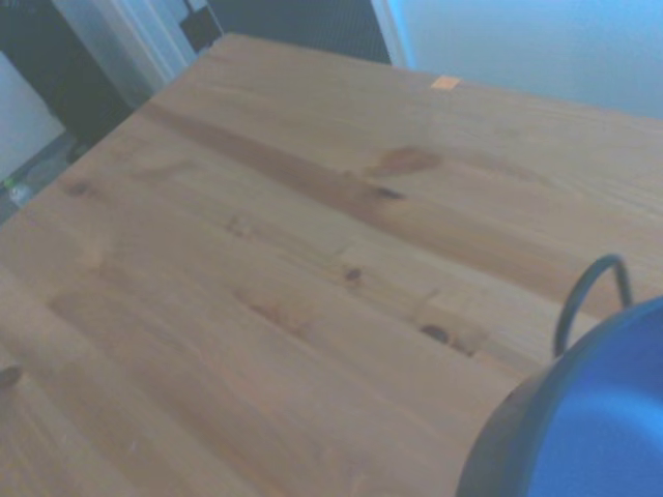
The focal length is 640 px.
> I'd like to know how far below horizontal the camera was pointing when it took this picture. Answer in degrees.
45°.
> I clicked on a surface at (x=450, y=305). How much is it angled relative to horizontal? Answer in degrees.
0°.
